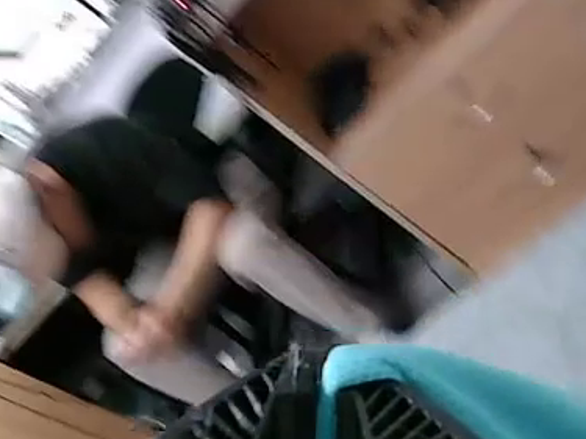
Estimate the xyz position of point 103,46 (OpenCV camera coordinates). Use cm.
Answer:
(-64.3, -59.1, 252.3)

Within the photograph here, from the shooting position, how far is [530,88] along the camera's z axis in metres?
1.268

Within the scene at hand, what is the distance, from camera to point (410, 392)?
116mm

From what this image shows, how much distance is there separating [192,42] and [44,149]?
2.470ft

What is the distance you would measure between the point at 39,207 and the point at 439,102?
931mm

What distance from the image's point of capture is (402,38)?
4.840 feet

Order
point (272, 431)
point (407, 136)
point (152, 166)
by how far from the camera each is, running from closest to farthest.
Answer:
point (272, 431)
point (407, 136)
point (152, 166)

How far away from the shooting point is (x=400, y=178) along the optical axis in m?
1.421

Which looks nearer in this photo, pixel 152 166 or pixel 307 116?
pixel 307 116

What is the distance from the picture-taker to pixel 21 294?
2463 millimetres

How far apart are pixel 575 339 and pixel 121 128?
58.84 inches

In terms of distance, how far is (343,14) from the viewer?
57.65 inches

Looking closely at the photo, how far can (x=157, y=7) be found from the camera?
1.207 meters

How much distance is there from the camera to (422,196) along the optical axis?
56.80 inches

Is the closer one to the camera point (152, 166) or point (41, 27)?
point (152, 166)

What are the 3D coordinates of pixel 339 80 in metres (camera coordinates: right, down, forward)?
(0.101, -0.298, 1.536)

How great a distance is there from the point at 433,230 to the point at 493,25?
46.5cm

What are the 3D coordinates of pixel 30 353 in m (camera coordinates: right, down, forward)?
(-0.886, 0.457, 2.474)

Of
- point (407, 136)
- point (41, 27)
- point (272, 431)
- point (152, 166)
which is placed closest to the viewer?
point (272, 431)

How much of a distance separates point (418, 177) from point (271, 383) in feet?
4.337

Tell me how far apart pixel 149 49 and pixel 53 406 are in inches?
48.55

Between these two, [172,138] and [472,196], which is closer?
[472,196]

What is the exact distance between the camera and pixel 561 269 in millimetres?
568
